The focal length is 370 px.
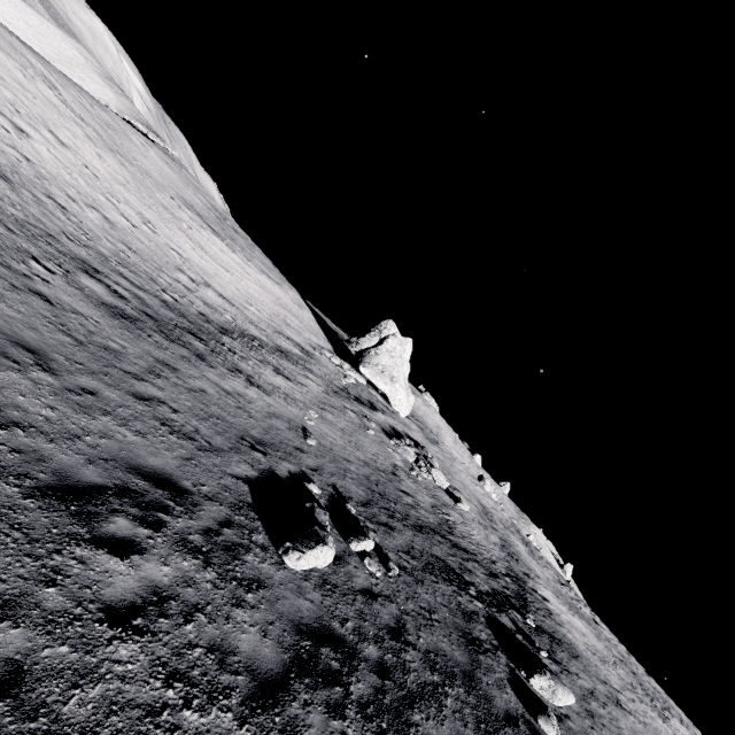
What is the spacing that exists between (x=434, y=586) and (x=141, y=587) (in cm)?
922

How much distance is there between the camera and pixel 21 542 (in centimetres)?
460

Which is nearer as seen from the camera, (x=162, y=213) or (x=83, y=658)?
(x=83, y=658)

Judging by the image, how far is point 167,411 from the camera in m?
9.71

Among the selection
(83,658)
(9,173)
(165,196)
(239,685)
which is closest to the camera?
(83,658)

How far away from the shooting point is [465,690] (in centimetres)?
829

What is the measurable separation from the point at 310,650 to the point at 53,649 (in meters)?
3.86

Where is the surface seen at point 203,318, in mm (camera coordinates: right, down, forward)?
(-7967, -2376, 17891)

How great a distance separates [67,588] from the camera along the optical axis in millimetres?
4535

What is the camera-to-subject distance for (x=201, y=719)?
14.4 feet

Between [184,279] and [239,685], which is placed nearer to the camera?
[239,685]

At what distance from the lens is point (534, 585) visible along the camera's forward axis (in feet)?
64.7

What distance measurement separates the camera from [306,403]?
18.5m

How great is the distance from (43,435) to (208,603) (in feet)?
13.0

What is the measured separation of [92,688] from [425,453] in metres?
22.5

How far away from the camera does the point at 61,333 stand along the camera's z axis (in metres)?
9.19

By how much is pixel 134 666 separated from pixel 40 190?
1890cm

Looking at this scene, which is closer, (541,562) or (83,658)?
(83,658)

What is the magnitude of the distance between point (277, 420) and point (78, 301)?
7406mm

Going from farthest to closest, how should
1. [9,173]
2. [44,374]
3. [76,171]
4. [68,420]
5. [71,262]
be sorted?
[76,171] → [9,173] → [71,262] → [44,374] → [68,420]

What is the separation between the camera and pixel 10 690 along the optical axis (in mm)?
3490

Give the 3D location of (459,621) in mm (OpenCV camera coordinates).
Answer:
(2722, 7490, 10820)

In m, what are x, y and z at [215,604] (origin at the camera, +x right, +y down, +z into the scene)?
(-2.40, 3.74, 5.80)
